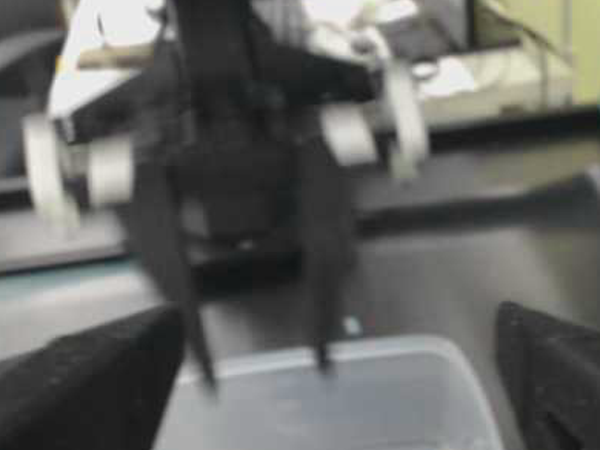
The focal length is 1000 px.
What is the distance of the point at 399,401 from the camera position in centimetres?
55.1

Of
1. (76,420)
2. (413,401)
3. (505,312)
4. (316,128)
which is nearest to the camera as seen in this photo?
(76,420)

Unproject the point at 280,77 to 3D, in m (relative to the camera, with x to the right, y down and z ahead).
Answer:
(-0.007, -0.055, 0.375)

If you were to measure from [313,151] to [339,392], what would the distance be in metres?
0.229

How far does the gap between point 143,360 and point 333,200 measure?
0.224 meters

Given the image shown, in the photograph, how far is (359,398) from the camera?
1.806 feet

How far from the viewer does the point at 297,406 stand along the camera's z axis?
1.816 ft

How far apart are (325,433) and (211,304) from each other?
0.190 meters

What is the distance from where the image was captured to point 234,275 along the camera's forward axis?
2.441 feet

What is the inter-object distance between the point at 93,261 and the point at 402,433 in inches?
13.12

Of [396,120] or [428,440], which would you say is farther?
[428,440]

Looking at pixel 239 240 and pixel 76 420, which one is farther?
pixel 239 240

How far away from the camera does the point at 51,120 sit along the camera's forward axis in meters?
0.366

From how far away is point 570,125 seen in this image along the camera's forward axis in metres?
0.903

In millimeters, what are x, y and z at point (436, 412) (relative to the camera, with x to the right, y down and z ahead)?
(76, 104, 551)

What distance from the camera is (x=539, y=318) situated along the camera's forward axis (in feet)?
0.451

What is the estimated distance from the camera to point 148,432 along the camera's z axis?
13.6 centimetres

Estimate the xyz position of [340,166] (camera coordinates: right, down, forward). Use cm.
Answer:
(1.4, -2.1, 35.5)

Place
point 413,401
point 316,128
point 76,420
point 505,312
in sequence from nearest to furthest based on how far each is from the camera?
point 76,420 < point 505,312 < point 316,128 < point 413,401

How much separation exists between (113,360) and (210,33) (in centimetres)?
25.8

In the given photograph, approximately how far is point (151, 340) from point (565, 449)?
0.056 m

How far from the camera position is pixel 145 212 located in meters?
0.349

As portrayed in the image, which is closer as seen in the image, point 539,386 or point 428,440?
point 539,386
